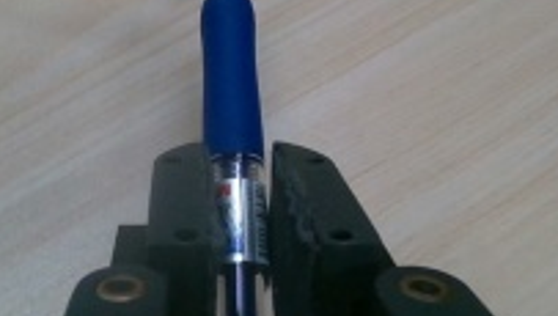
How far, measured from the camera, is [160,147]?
0.14m

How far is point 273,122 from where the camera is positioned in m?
0.15

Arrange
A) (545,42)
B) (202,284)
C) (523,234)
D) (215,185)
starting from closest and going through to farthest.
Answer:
(202,284)
(215,185)
(523,234)
(545,42)

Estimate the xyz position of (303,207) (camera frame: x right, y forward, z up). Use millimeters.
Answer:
(3, 87, -7)

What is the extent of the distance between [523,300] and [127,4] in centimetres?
12.3

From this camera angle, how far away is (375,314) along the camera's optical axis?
74mm

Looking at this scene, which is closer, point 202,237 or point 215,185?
point 202,237

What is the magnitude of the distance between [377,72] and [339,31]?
0.02 metres

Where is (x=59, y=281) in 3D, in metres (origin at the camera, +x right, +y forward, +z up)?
(-0.046, 0.120, -0.026)

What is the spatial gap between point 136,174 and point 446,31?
4.02 inches

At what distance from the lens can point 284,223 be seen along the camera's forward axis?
0.298 feet

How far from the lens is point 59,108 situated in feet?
0.45

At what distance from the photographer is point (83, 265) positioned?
0.405ft

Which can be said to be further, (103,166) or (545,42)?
(545,42)

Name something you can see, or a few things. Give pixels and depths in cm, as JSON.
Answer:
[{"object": "blue pen", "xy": [232, 61], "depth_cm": 11.7}]

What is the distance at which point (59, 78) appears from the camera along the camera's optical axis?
14.2 centimetres

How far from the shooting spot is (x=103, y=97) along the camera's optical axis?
0.14 meters

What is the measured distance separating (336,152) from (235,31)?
45 millimetres
